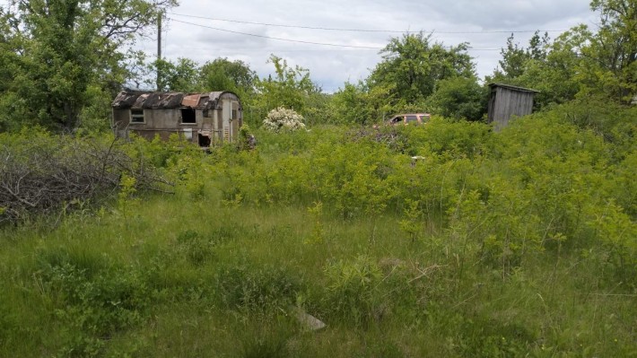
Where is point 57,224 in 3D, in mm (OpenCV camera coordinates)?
(-3461, 608, 5227)

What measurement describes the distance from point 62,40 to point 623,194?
1484cm

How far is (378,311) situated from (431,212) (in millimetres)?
2988

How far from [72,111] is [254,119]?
11097 millimetres

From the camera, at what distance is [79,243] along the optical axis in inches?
175

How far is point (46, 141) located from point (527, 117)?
12283mm

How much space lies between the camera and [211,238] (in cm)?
493

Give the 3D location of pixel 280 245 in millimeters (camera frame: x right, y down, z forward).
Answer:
(-459, 799, 4734)

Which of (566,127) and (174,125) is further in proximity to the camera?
(174,125)

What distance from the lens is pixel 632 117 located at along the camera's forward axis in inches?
435

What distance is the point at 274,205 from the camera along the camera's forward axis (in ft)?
21.8

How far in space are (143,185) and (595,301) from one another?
707 cm

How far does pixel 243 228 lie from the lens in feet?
17.5

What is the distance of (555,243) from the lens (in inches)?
199

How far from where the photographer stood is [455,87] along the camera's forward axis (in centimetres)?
1694

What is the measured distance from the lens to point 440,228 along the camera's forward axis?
500 cm

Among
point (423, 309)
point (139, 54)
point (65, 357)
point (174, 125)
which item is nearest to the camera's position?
point (65, 357)

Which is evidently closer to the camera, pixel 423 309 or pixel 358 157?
pixel 423 309

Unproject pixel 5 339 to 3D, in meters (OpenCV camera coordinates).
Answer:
(-2.36, 1.21, 2.98)

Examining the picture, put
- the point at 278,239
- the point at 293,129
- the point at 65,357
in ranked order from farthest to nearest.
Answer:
1. the point at 293,129
2. the point at 278,239
3. the point at 65,357

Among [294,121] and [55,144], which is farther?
[294,121]

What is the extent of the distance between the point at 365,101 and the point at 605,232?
1770 centimetres

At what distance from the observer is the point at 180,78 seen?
24.0 metres
